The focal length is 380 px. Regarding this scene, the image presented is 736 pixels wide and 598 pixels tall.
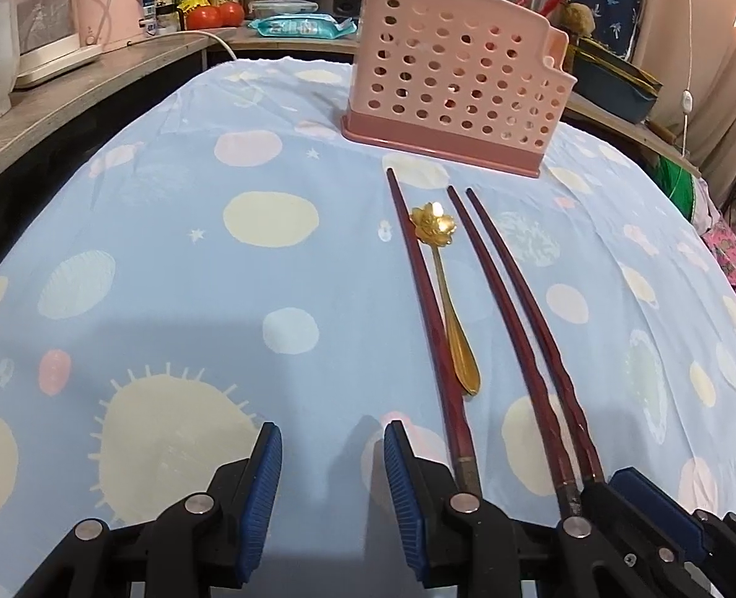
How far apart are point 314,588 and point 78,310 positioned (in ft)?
0.51

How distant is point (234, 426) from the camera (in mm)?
123

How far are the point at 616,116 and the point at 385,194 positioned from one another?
2.627 ft

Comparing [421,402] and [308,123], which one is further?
[308,123]

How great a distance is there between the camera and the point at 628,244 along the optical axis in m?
0.27

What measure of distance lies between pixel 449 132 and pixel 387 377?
22.2 cm

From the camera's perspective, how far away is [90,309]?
0.14 meters

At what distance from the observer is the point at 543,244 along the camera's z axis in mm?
233

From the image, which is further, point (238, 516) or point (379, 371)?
point (379, 371)

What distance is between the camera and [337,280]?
179mm

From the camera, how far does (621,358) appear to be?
0.585 ft

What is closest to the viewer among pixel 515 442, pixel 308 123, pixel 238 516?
pixel 238 516

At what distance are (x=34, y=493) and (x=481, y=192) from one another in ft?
1.01

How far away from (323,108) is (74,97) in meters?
0.25

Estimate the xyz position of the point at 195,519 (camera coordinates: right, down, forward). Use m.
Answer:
(-0.036, 0.046, 0.064)

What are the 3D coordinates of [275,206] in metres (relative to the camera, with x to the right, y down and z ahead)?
(-0.052, -0.054, 0.210)

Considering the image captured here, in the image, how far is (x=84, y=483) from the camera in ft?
0.31

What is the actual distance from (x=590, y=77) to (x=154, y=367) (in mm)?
974

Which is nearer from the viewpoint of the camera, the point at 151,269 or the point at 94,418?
the point at 94,418

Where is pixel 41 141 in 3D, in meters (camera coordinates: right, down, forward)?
(-0.272, -0.145, 0.214)

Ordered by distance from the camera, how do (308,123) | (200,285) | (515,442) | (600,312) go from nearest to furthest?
(515,442) < (200,285) < (600,312) < (308,123)

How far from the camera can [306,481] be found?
0.376ft

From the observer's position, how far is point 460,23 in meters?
0.22
